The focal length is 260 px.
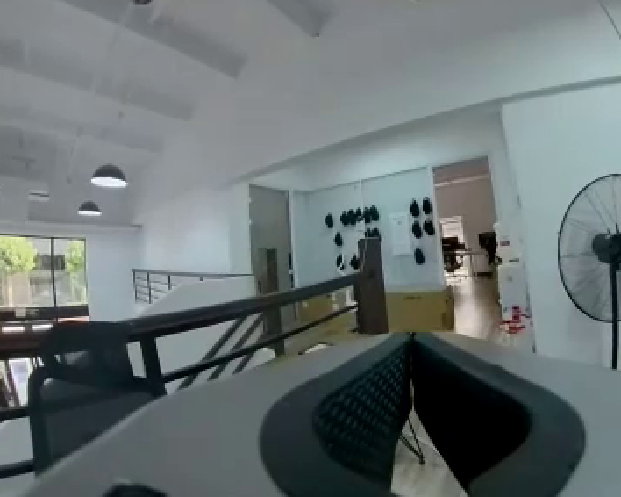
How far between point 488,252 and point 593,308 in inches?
212.46

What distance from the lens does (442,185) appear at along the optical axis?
20.077 ft

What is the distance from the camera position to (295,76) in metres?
2.556

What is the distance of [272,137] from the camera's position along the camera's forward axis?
2.785 m

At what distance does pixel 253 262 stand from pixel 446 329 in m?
2.917

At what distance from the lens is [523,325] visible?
57.16 inches

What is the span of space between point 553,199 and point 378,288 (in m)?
1.489

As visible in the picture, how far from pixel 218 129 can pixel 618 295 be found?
448.6cm

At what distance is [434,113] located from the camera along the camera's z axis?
1579mm

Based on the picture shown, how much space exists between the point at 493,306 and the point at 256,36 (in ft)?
16.239

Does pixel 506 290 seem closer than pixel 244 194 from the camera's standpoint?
Yes

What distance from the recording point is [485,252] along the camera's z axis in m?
5.487

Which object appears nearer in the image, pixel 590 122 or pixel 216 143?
pixel 590 122

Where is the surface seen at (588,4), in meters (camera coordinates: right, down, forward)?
(1.772, -1.698, 0.649)

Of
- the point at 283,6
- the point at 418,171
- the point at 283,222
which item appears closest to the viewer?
the point at 283,6

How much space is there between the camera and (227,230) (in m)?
3.869

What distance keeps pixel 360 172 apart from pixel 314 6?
261.5cm

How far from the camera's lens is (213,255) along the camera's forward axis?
4123mm

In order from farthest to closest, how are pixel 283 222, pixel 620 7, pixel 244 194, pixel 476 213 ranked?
pixel 476 213 → pixel 283 222 → pixel 244 194 → pixel 620 7

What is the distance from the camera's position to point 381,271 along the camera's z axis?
2168mm

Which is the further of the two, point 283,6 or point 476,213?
point 476,213

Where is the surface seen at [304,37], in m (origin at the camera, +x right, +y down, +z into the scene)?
(-0.232, -2.304, 2.490)

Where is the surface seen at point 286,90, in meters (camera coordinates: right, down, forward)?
(-0.345, -1.668, 2.643)
